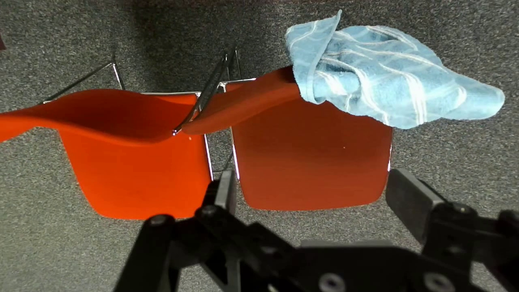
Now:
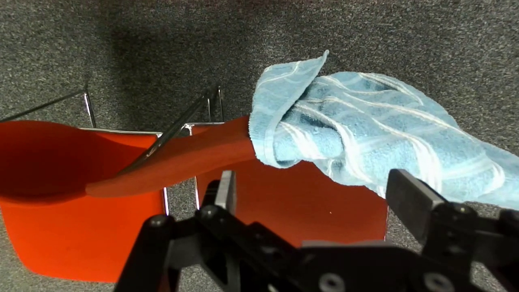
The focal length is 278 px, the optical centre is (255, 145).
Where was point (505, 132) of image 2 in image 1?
[500, 69]
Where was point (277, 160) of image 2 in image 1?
[315, 97]
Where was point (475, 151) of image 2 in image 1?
[447, 79]
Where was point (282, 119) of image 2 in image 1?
[316, 68]
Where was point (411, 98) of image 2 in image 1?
[408, 46]
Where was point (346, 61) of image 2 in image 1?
[352, 14]
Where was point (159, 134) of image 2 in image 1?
[197, 93]
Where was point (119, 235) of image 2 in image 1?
[171, 180]
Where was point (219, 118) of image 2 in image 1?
[237, 77]
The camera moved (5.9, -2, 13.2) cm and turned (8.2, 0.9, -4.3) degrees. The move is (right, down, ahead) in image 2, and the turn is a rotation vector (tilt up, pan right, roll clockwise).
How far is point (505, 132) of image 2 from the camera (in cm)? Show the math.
Match in image 1: (500, 69)
Lens distortion: small
Corrected for the turn = (500, 69) rotated by (-8.2, -0.9, 4.3) degrees = (490, 129)
Parallax in x = 490 - 505 = -15 px
Pixels from centre = 490 - 255 = 235 px
Depth = (focal length × move right - pixels from centre × move ahead) / parallax = (278 × 5.9 - 235 × 13.2) / (-15) = (1640.2 - 3102) / (-15) = -1461.8 / (-15) = 97.5 cm
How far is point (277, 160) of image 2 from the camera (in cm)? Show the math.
Match in image 1: (315, 97)
Lens distortion: small
Corrected for the turn = (315, 97) rotated by (-8.2, -0.9, 4.3) degrees = (312, 142)
Parallax in x = 312 - 277 = 35 px
Pixels from centre = 312 - 255 = 57 px
Depth = (focal length × move right - pixels from centre × move ahead) / parallax = (278 × 5.9 - 57 × 13.2) / 35 = (1640.2 - 752.4) / 35 = 887.8 / 35 = 25.4 cm
